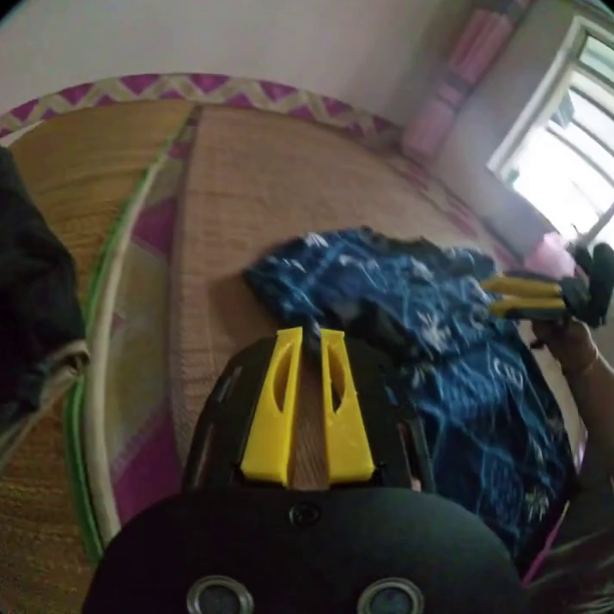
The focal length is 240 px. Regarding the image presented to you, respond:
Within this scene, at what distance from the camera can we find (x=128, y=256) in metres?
0.353

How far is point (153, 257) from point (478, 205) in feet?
6.801

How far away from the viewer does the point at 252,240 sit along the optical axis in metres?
0.454

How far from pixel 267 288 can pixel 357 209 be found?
0.492 meters

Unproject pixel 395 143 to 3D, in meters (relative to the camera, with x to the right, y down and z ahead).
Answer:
(0.825, -1.588, 1.961)

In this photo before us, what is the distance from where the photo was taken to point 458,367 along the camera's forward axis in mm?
404

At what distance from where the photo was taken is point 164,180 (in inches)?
21.15

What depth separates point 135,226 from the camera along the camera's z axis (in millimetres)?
401

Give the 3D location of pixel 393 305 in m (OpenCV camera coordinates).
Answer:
(0.158, -0.005, 0.425)

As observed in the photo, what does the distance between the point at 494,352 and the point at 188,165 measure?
0.970m

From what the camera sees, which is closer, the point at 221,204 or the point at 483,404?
the point at 483,404

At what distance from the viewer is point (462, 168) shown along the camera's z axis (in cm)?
155.2

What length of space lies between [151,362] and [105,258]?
0.645 ft

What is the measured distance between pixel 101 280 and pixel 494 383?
74.0cm

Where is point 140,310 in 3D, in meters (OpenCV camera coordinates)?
(-0.242, 0.000, 0.306)

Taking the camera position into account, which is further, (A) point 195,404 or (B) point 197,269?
(B) point 197,269

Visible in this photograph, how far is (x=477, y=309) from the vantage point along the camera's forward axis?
1.728ft

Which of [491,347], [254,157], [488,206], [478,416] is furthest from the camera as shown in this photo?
[488,206]

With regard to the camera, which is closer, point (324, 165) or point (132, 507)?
point (132, 507)

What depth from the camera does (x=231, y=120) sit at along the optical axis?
1071 mm

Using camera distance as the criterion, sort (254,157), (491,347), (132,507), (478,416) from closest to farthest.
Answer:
1. (132,507)
2. (478,416)
3. (491,347)
4. (254,157)

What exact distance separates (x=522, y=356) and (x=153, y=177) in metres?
1.119

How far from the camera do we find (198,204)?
48.1cm
